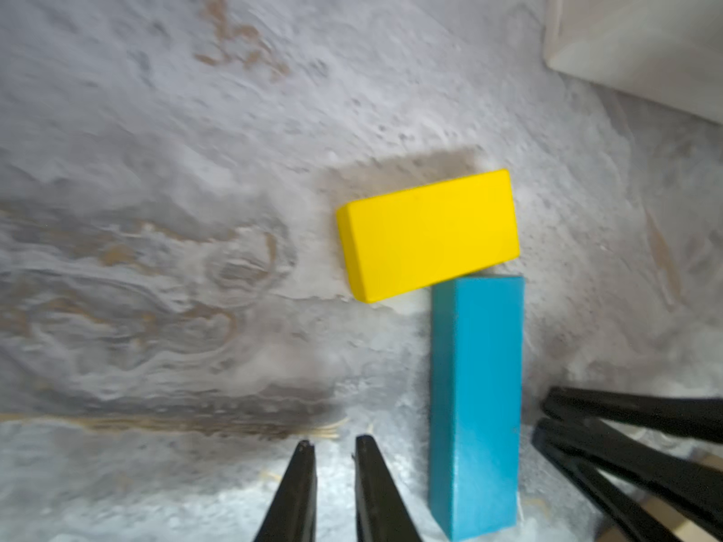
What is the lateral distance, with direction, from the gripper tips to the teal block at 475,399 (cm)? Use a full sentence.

For the fingers to line up with the teal block at 475,399, the hand should shift 4.8 centimeters right.

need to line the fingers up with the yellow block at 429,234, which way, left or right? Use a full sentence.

In this image, the yellow block at 429,234 sits on the gripper's right.

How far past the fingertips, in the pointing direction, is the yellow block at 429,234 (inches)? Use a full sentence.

Ignoring sideways offset, the yellow block at 429,234 is ahead of the fingertips along the tool axis by 1.1 inches.

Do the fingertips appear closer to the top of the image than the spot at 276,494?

Yes.

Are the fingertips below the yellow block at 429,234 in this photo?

Yes.

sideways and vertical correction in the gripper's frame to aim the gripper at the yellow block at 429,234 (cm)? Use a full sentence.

The sideways and vertical offset from the gripper's axis to the yellow block at 429,234 is 3.0 centimeters right and 5.6 centimeters up.

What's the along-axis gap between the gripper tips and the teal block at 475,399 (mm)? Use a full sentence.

The fingertips would come level with the teal block at 475,399 after a forward move of 13 millimeters.

